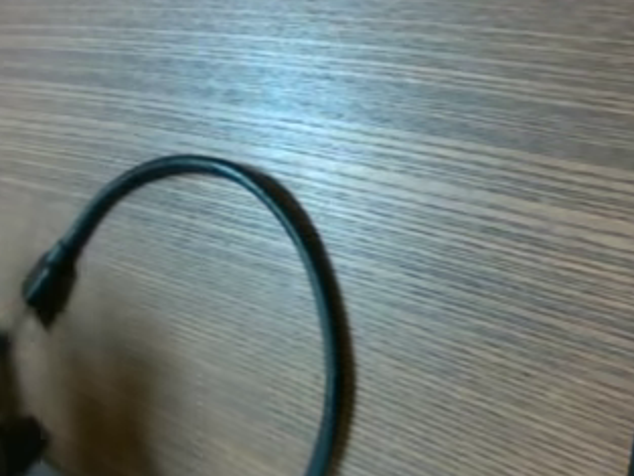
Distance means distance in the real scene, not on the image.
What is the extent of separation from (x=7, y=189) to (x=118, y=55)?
0.281ft

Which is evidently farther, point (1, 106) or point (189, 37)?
point (1, 106)

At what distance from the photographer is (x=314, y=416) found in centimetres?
20.7

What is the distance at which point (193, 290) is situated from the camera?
0.234 m

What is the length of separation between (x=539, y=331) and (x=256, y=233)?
9.6cm

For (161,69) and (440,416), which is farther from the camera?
(161,69)

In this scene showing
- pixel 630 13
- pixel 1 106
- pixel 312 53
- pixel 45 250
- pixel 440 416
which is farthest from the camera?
pixel 1 106

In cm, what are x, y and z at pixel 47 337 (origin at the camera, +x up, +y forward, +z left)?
(-4.1, 27.5, 11.2)

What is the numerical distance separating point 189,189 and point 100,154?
5.0cm

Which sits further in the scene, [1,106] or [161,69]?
[1,106]

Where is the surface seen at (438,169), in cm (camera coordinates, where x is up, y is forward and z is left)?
(2.0, 18.8, -3.5)

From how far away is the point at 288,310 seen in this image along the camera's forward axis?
0.698ft

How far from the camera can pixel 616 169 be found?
16.3 centimetres

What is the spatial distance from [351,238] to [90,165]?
12.4 cm

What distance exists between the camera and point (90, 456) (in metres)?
0.259

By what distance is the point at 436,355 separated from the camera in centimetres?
18.6

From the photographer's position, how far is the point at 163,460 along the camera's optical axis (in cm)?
23.9

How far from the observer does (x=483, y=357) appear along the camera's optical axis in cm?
17.9

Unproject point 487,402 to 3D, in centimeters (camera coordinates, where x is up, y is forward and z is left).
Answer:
(-4.4, 17.9, -4.6)

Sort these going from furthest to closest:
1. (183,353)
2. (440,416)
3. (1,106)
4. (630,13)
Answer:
1. (1,106)
2. (183,353)
3. (440,416)
4. (630,13)

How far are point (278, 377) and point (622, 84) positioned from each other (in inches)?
5.23

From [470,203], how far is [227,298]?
9.0cm

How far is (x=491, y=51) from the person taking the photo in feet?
0.593
